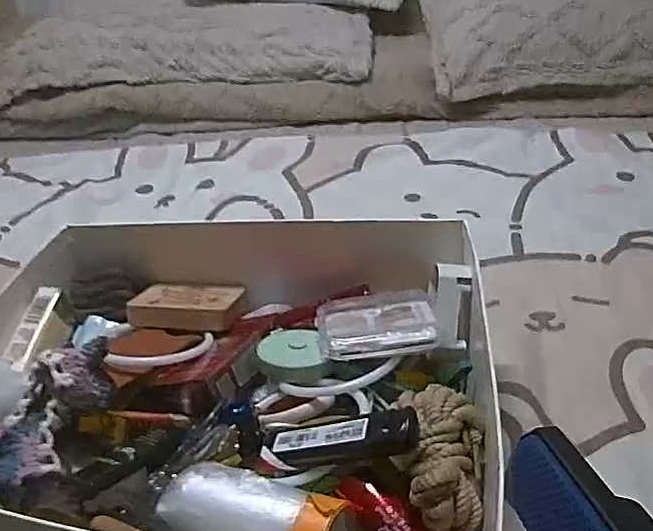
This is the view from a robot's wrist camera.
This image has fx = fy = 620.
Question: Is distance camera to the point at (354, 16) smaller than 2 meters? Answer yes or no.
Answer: Yes

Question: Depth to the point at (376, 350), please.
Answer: Maybe 344 millimeters.

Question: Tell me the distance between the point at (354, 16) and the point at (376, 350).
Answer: Just about 802 millimeters.

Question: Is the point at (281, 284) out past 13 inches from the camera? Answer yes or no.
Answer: Yes

